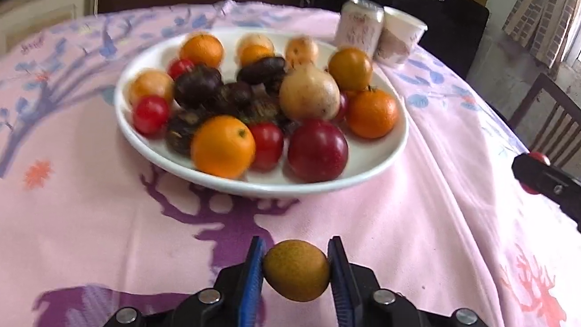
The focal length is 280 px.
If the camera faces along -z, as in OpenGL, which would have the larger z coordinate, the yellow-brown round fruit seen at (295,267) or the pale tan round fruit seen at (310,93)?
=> the yellow-brown round fruit
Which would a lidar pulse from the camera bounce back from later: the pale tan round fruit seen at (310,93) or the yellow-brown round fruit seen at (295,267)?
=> the pale tan round fruit
